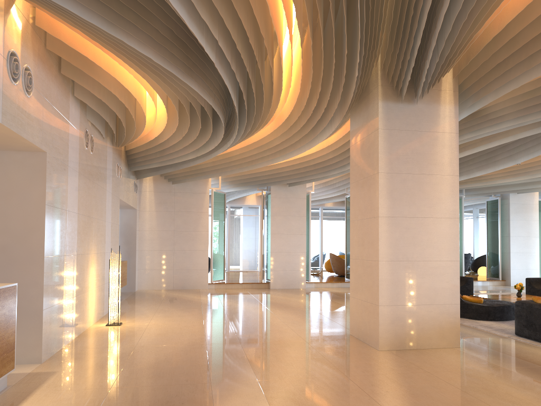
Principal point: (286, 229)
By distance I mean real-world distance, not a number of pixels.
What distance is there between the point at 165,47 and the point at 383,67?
10.1ft

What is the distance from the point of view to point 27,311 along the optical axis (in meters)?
5.72

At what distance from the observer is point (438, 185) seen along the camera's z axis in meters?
6.81

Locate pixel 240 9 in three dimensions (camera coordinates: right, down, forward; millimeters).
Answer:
(-466, -2227, 4740)

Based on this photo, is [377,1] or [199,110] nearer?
[377,1]

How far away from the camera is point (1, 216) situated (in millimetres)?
5696

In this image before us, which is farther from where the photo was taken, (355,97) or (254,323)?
(254,323)

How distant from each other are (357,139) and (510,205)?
1270 cm

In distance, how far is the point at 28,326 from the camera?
225 inches

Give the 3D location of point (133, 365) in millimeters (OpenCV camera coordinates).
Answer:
(-1856, 1639, 5692)

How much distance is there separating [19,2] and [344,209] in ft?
67.5

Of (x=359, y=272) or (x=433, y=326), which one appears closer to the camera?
(x=433, y=326)

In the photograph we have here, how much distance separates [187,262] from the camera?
15.7 m

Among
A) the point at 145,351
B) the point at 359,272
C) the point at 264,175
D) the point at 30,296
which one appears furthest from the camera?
the point at 264,175

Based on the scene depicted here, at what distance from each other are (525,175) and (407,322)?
944 cm

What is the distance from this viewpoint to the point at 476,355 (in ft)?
20.7

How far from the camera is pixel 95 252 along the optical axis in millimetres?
8735

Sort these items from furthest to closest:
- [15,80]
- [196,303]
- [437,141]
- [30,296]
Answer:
[196,303]
[437,141]
[30,296]
[15,80]

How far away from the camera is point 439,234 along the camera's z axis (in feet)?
22.2

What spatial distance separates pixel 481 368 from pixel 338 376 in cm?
178

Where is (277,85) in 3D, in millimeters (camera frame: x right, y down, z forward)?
(-162, -2562, 8332)

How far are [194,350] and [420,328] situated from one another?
10.5 feet

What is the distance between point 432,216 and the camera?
6768 millimetres
